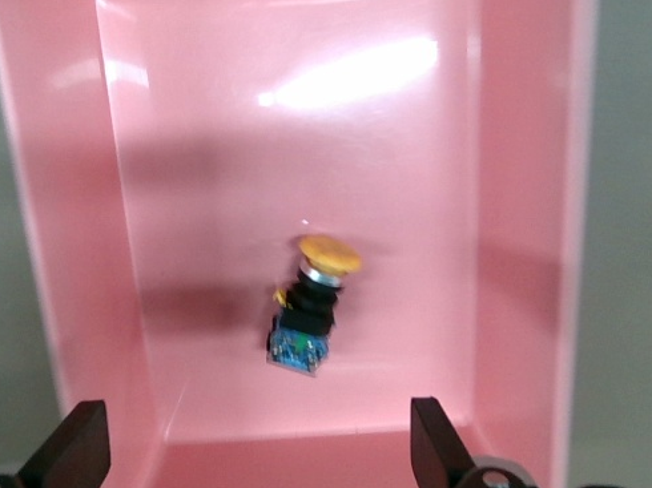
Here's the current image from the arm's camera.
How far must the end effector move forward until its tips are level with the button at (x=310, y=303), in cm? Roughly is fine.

The button at (x=310, y=303): 15 centimeters.

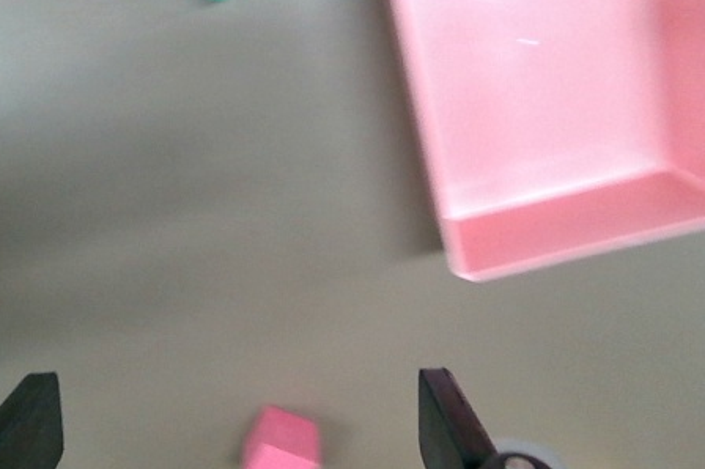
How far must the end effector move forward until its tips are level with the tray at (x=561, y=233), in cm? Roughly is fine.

The tray at (x=561, y=233): 35 centimeters.

